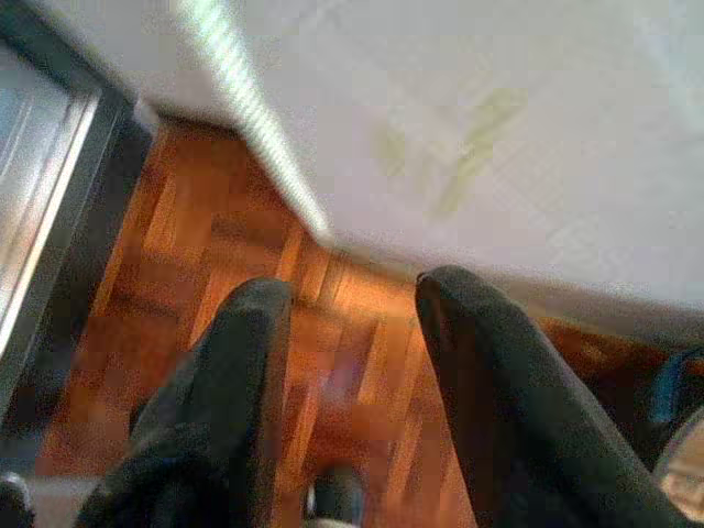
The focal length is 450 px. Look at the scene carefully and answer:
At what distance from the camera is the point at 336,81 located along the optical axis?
0.240 metres

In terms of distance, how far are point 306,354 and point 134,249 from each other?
13.82 inches

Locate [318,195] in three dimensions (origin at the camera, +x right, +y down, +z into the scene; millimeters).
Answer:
(-35, -72, 481)

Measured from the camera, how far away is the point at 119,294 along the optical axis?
2.492ft

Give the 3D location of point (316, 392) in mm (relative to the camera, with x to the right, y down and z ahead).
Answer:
(-53, 201, 686)

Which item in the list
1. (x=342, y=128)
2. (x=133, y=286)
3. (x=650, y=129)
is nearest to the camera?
(x=650, y=129)

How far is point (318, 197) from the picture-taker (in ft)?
1.593

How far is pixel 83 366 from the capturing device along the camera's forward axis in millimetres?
756

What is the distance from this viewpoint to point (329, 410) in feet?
2.229

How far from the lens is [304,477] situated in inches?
26.33

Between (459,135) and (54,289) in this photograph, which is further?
(54,289)

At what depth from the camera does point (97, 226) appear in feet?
2.486

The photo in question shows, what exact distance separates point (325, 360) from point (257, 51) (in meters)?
0.528

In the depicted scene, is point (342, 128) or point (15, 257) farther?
point (15, 257)

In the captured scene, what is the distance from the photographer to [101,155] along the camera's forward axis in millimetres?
730

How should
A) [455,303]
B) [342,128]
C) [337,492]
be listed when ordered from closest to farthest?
1. [455,303]
2. [342,128]
3. [337,492]

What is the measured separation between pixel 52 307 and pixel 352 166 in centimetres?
62.4

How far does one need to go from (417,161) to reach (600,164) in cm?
11.4

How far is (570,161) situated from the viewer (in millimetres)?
235

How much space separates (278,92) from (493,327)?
25.4 centimetres

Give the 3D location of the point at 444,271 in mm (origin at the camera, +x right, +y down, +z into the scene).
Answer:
(21, 2, 97)

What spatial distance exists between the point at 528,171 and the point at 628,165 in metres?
0.055

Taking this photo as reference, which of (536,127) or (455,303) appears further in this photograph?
(536,127)
